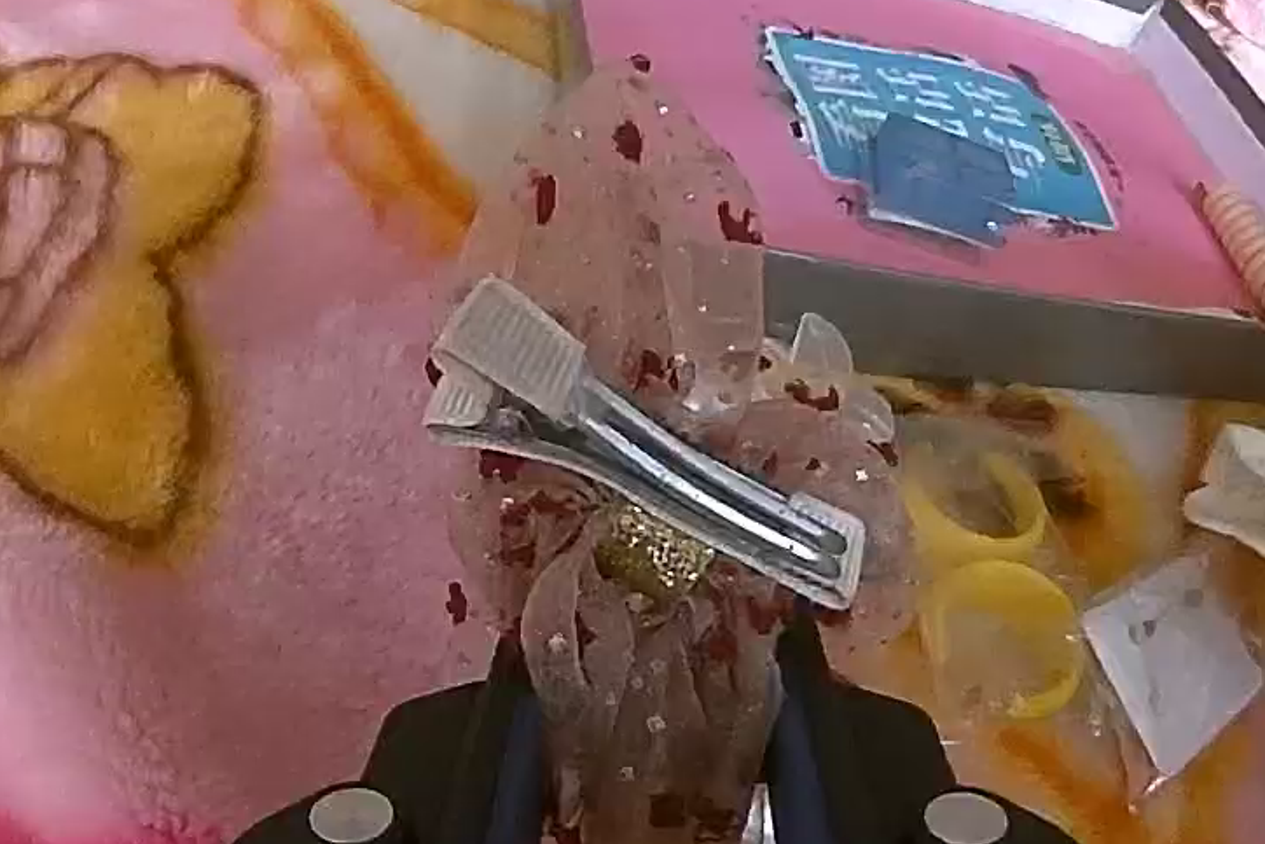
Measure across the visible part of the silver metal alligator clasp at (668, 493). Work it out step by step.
Real size ≈ 4.5 cm
Opposite edges: (438, 336), (840, 611)
Apparent size = sqrt((840 - 438)^2 + (611 - 336)^2) = 487 px
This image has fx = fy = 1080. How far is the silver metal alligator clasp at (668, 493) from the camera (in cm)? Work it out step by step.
Distance from the camera = focal length * real size / apparent size = 1080 * 4.5 / 487 = 10.0 cm
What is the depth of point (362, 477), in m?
0.204
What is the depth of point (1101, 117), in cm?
41.3
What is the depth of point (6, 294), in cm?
19.9
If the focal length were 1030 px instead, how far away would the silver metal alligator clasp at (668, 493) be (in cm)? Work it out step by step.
Distance from the camera = focal length * real size / apparent size = 1030 * 4.5 / 487 = 9.5 cm
